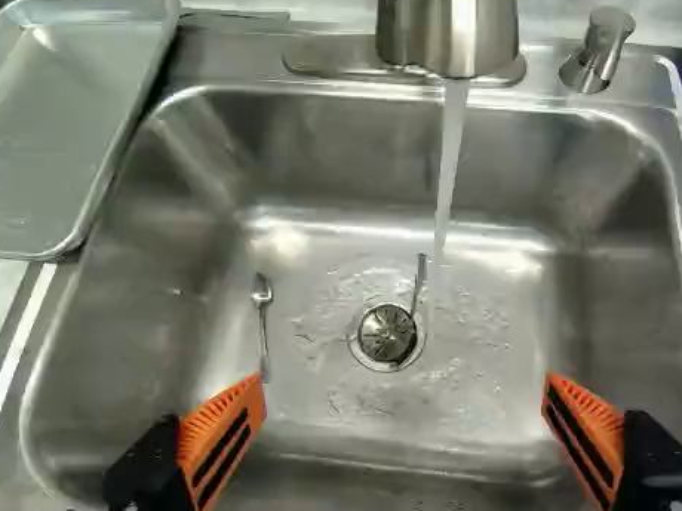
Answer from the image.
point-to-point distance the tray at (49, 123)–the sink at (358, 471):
51.5cm.
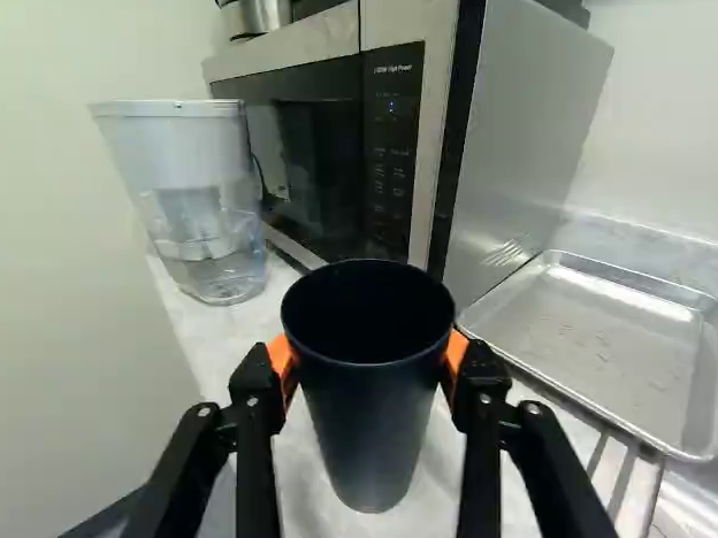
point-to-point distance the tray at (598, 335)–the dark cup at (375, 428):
35.8cm.
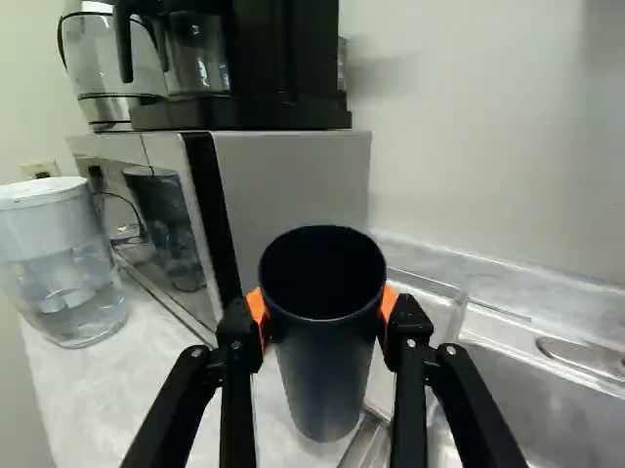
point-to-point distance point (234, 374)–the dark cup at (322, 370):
4.7cm.
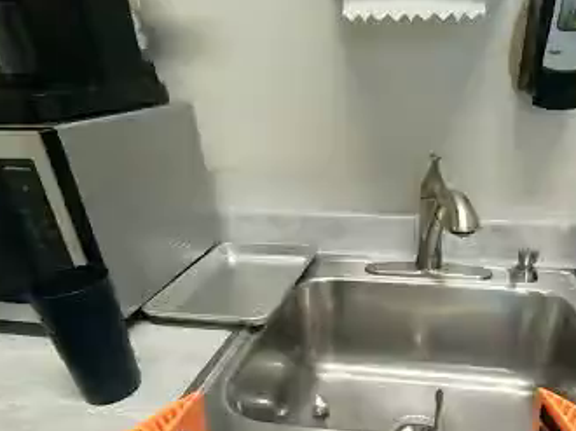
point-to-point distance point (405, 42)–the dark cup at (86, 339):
71.6cm.
